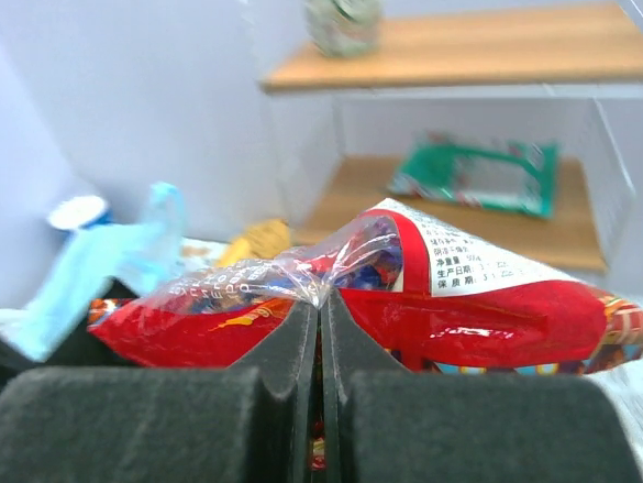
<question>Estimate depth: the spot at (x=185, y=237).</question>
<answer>0.950 m from the camera.</answer>
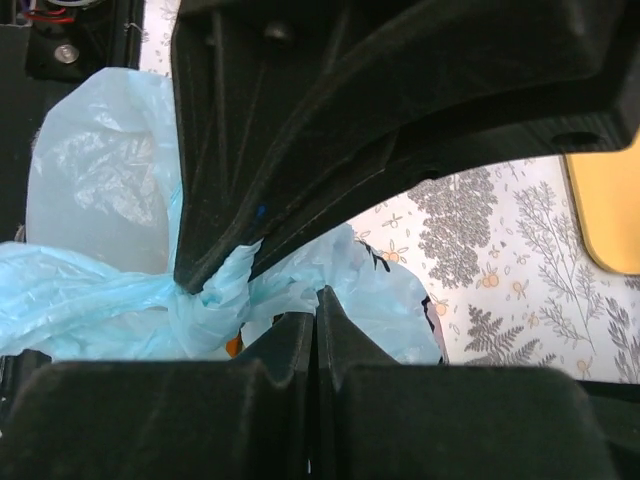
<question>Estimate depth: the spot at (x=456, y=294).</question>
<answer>0.351 m from the camera.</answer>
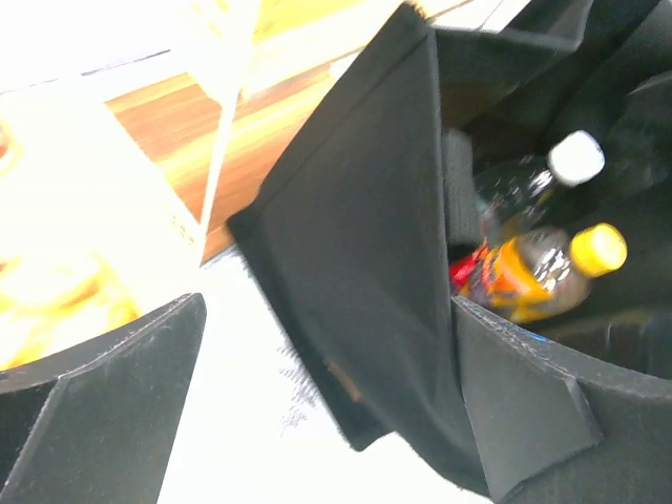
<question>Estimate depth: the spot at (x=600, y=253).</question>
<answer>0.269 m from the camera.</answer>
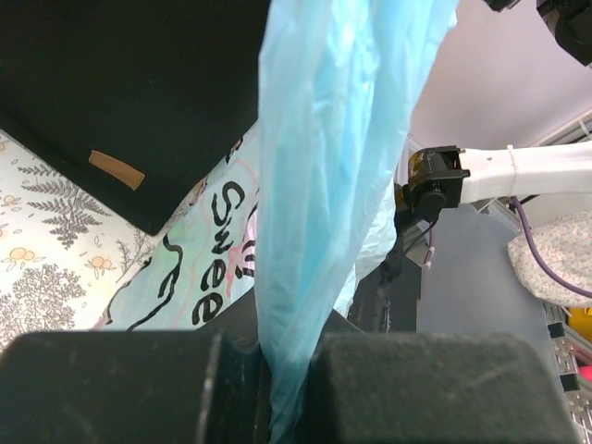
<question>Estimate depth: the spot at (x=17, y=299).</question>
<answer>0.281 m from the camera.</answer>
